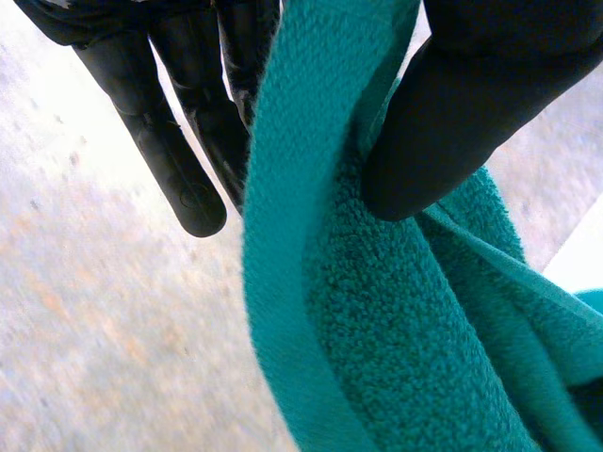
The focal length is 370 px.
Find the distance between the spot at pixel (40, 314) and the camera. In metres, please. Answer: About 0.592 metres.
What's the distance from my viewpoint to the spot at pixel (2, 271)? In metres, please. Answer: It's roughly 0.600 metres from the lens.
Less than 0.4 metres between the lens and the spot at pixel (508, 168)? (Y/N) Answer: N.
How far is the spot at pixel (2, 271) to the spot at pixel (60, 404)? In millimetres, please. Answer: About 236 millimetres, straight-line.
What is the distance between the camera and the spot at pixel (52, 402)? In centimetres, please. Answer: It's roughly 56.2 centimetres from the lens.
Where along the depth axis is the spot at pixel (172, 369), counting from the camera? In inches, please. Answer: About 23.5 inches from the camera.
